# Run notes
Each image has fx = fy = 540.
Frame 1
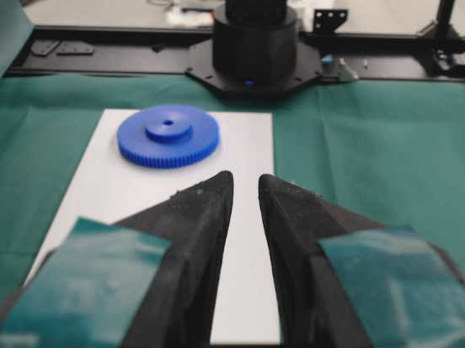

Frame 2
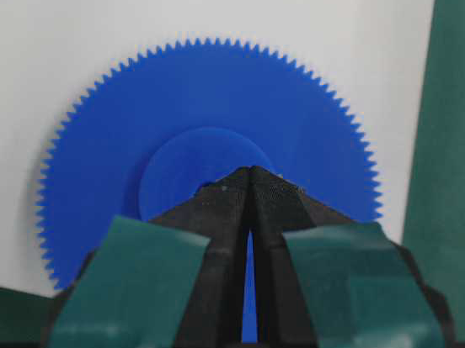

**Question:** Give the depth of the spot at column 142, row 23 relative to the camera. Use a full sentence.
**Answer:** Measured from the camera, the spot at column 142, row 23 is 259 mm away.

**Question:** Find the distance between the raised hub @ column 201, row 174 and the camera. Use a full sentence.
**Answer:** The distance from the camera to the raised hub @ column 201, row 174 is 226 mm.

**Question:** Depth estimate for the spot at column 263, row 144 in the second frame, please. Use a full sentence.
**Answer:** Seen from the camera, the spot at column 263, row 144 in the second frame lies at a depth of 234 mm.

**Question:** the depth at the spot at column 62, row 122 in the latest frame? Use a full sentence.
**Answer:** Along the camera's viewing axis, the spot at column 62, row 122 in the latest frame is 229 mm out.

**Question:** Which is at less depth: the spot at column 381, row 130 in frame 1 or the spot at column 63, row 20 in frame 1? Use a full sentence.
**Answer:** Measured from the camera, the closer of the spot at column 381, row 130 in frame 1 and the spot at column 63, row 20 in frame 1 is the spot at column 381, row 130 in frame 1.

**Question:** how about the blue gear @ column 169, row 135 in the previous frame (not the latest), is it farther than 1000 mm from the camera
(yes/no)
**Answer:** no

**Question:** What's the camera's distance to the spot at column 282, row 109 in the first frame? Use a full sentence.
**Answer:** In camera coordinates, the spot at column 282, row 109 in the first frame has a depth of 722 mm.

